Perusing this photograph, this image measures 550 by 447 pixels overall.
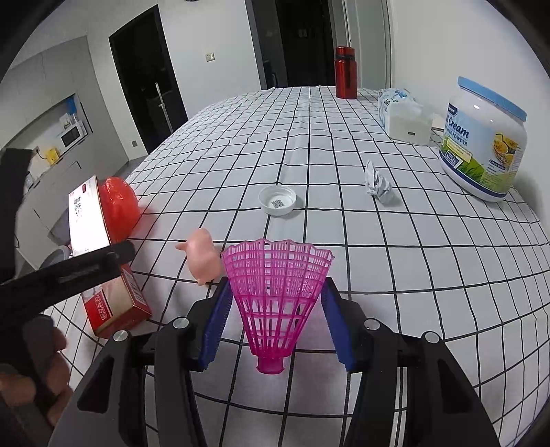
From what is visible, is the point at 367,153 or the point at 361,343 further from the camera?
the point at 367,153

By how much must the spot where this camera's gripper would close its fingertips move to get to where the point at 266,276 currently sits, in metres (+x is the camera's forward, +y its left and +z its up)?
(-0.029, 0.006, 0.017)

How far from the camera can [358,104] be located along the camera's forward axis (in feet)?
1.64

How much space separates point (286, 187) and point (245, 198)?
5.0cm

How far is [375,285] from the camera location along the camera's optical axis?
5.99 inches

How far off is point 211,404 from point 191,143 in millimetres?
470

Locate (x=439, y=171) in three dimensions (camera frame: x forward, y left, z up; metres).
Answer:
(0.246, -0.254, 0.100)

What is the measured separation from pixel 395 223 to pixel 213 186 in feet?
0.76

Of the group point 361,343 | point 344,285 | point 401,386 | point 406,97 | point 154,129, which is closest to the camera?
point 361,343

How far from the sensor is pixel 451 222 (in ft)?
0.59

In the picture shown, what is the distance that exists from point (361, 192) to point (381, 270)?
0.11 meters

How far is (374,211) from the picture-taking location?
0.674 feet

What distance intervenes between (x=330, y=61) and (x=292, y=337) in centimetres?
360.4

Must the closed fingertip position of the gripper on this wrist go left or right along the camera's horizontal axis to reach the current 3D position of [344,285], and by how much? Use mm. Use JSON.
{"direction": "right", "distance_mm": 52}

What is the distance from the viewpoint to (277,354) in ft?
0.32

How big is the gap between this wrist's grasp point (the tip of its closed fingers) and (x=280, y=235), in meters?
0.08

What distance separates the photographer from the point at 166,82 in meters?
1.78

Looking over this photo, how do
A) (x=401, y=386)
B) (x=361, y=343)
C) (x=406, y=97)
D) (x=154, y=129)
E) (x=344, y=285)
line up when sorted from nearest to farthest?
1. (x=361, y=343)
2. (x=401, y=386)
3. (x=344, y=285)
4. (x=406, y=97)
5. (x=154, y=129)

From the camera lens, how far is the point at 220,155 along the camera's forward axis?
34.2 centimetres

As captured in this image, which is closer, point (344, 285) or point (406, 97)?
point (344, 285)

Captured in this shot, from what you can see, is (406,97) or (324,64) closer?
(406,97)

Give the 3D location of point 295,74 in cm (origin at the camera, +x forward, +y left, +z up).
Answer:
(261.4, -29.9, 252.8)

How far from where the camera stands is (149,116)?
2.20 m

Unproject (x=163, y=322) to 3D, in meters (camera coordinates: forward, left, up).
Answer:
(0.152, 0.097, -0.075)

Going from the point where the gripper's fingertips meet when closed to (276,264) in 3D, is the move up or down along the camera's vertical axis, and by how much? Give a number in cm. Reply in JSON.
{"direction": "up", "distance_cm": 2.2}

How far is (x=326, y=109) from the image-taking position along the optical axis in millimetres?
464

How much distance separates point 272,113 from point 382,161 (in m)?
0.34
